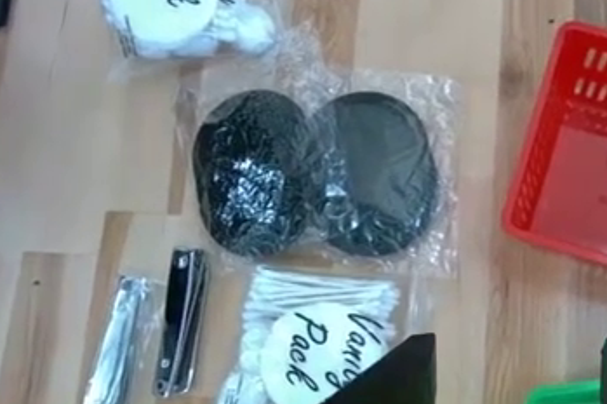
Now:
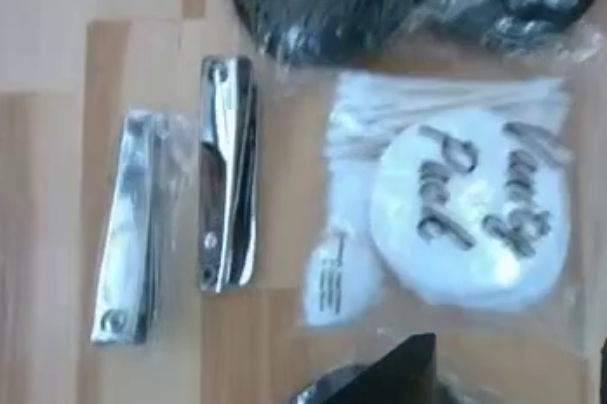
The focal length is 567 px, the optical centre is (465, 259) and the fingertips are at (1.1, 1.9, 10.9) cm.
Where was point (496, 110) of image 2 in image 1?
[347, 303]
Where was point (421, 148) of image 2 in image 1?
[294, 327]
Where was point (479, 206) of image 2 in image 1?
[323, 366]
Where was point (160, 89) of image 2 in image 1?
[147, 259]
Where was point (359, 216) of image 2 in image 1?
[255, 361]
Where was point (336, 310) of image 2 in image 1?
out of view
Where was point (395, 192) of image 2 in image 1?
[277, 350]
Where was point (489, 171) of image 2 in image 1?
[333, 344]
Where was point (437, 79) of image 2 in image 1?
[318, 275]
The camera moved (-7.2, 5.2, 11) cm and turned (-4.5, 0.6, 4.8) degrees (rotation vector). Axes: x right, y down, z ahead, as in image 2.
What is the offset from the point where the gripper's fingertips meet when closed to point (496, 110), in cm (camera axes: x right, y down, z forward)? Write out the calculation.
In image 1: (347, 303)
Lens distortion: small
Without the rotation = (347, 303) rotated by (4.5, -0.6, -4.8) degrees = (343, 268)
Shift in y = 268 − 110 = 158 px
Pixels from centre = 268 − 259 = 9 px
Depth = (focal length × move down − pixels from centre × move ahead) ÷ shift = (567 × 5.2 − 9 × 11) ÷ 158 = (2948.4 − 99) ÷ 158 = 2849.4 ÷ 158 = 18.0 cm
Right of the camera = (x − centre x) × depth ÷ focal length = (496 − 465) × 18.0 ÷ 567 = 1.0 cm
Down from the camera = (y − centre y) × depth ÷ focal length = (110 − 259) × 18.0 ÷ 567 = -4.7 cm
From the fingertips = (right, down, depth) − fingertips = (1.0, -4.7, 18.0) − (1.1, 1.9, 10.9) = (-0.1, -6.6, 7.1) cm
Between the fingers? no
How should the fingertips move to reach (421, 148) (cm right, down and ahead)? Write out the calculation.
In image 1: (294, 327)
Lens distortion: small
Without the rotation = (294, 327) rotated by (4.5, -0.6, -4.8) degrees = (293, 297)
Shift in y = 297 − 148 = 149 px
Pixels from centre = 297 − 259 = 38 px
Depth = (focal length × move down − pixels from centre × move ahead) ÷ shift = (567 × 5.2 − 38 × 11) ÷ 149 = (2948.4 − 418) ÷ 149 = 2530.4 ÷ 149 = 17.0 cm
Right of the camera = (x − centre x) × depth ÷ focal length = (421 − 465) × 17.0 ÷ 567 = -1.3 cm
Down from the camera = (y − centre y) × depth ÷ focal length = (148 − 259) × 17.0 ÷ 567 = -3.3 cm
From the fingertips = (right, down, depth) − fingertips = (-1.3, -3.3, 17.0) − (1.1, 1.9, 10.9) = (-2.4, -5.2, 6.1) cm
Between the fingers? no
